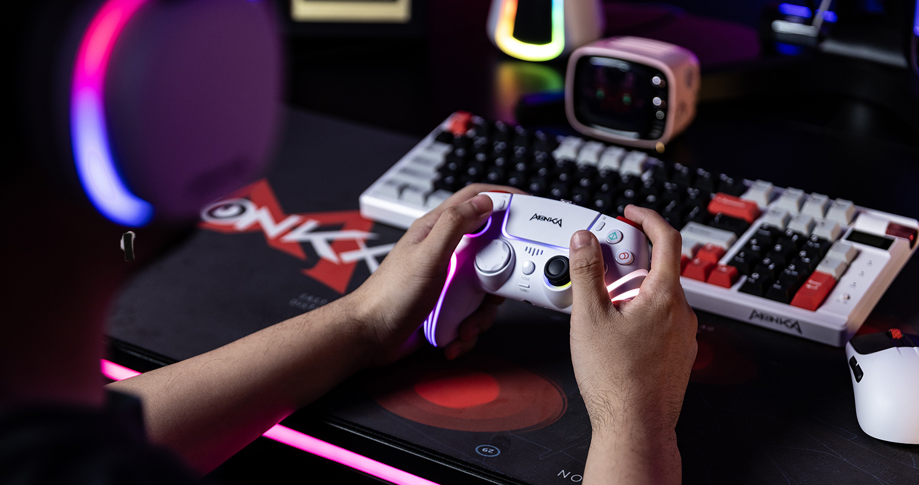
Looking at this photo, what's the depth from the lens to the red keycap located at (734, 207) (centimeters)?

98.8 cm.

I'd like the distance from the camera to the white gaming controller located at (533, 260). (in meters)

0.878 m.

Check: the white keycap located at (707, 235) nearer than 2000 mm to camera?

Yes.

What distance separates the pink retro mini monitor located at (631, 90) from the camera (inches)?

44.9 in.

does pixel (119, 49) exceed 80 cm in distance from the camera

No.

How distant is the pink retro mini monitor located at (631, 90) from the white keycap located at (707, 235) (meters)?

0.225 m.

